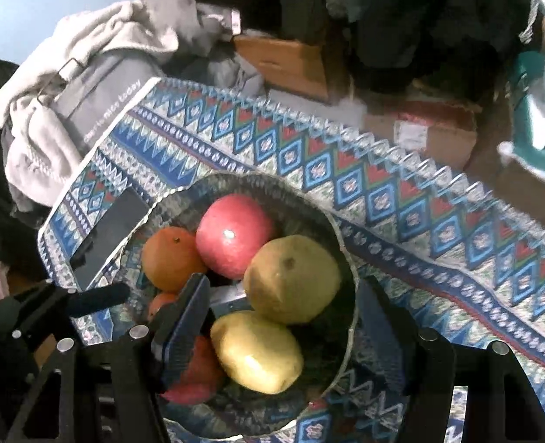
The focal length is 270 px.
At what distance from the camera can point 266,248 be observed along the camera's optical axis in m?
0.18

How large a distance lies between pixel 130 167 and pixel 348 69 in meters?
0.64

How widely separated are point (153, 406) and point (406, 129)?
0.60 m

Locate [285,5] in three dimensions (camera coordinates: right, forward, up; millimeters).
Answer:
(21, 400, 419)

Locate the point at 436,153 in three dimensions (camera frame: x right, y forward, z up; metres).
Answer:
(0.366, 0.510, 0.151)

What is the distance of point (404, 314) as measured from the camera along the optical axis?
8.2cm

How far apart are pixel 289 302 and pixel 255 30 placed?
0.85m

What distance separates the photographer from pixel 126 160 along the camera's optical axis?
37.5cm

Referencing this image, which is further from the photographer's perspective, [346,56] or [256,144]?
[346,56]

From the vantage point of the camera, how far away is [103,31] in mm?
339

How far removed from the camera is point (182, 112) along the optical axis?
0.36 metres

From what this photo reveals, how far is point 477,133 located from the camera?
16.93 inches

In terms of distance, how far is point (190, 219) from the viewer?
270mm

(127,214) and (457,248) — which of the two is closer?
(457,248)

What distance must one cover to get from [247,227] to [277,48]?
2.148ft

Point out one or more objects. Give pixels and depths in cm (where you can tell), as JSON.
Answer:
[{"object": "pink-red apple", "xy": [234, 235], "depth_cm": 21.0}, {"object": "yellow fruit", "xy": [256, 351], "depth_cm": 17.4}, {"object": "bowl", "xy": [328, 366]}, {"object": "green-yellow round fruit", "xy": [291, 279], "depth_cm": 16.3}]

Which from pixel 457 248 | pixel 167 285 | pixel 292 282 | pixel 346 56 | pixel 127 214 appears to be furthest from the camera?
pixel 346 56

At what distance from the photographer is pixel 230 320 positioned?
0.20 metres
